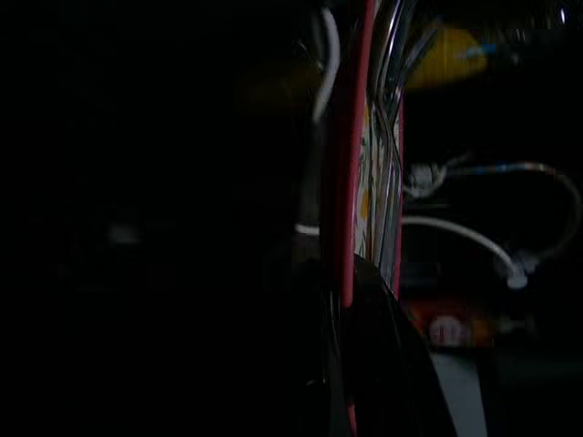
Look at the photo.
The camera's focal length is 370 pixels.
When pixel (455, 26) and pixel (382, 299) are compared by distance to the camera, the closer is pixel (382, 299).
The distance from the camera to pixel (442, 394) is 63mm.
The depth of pixel (422, 181) exceeds that of pixel (454, 44) by 147mm.
The estimated depth of pixel (393, 148) from the camera is 173mm.
The distance from pixel (422, 181) to pixel (393, 238) is 407mm.
From the viewpoint of this photo, pixel (393, 238) is 184mm away.
A straight line from pixel (382, 299) to pixel (455, 26) would be 431mm long.
